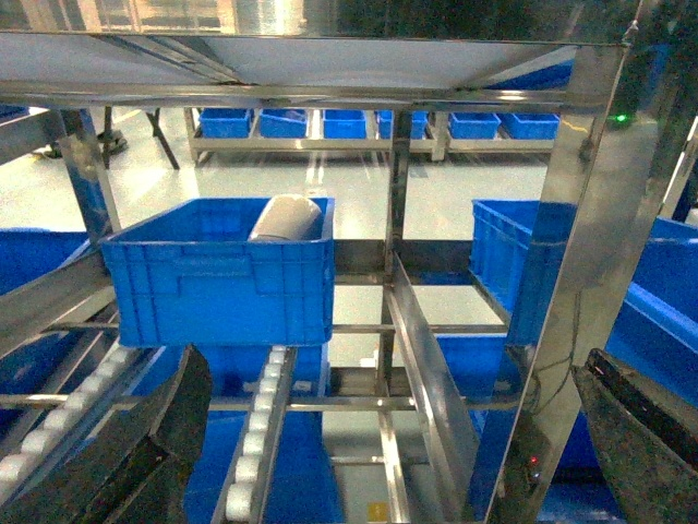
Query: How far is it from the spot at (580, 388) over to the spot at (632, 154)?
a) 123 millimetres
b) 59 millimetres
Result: a
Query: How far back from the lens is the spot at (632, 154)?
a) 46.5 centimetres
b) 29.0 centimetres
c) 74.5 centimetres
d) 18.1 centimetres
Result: d
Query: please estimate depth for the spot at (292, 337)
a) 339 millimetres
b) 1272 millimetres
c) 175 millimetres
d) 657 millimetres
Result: d
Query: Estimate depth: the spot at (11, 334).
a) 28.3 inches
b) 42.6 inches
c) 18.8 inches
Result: a
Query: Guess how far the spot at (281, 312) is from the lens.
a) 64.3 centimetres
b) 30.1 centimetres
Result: a
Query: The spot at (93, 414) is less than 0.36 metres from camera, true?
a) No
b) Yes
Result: a
